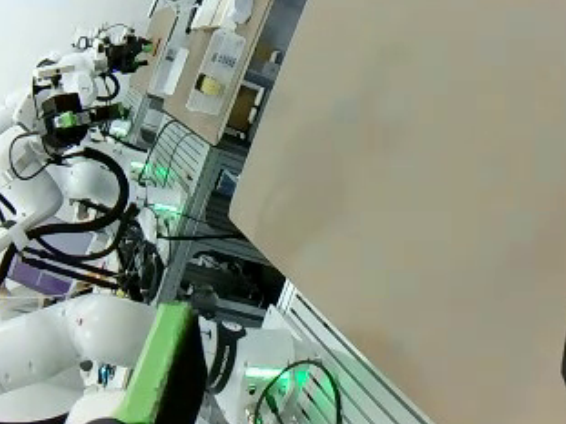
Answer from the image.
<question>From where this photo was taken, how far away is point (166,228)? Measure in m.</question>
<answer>roughly 2.182 metres</answer>
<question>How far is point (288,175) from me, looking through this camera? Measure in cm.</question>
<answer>roughly 106.9 centimetres</answer>
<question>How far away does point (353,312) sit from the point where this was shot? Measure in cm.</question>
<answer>roughly 77.2 centimetres</answer>
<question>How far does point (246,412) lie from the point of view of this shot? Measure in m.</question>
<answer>roughly 1.119 metres</answer>
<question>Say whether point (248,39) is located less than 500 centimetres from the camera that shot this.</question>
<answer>yes</answer>
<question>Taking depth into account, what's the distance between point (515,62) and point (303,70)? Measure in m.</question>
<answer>roughly 0.563 metres</answer>
